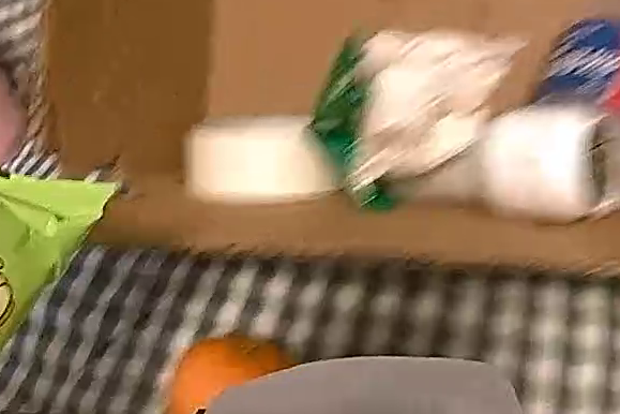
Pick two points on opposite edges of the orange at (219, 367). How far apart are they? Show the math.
Physical size: about 4.7 cm
Edges: (166, 400), (266, 340)
Apparent size = sqrt((266 - 166)^2 + (400 - 340)^2) = 117 px
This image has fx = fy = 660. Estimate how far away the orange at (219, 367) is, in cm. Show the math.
Distance from the camera = focal length * physical size / apparent size = 660 * 4.7 / 117 = 26.5 cm
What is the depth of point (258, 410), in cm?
9.9
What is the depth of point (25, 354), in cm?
32.8
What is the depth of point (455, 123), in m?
0.245
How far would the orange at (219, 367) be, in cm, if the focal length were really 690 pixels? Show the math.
Distance from the camera = focal length * physical size / apparent size = 690 * 4.7 / 117 = 27.7 cm
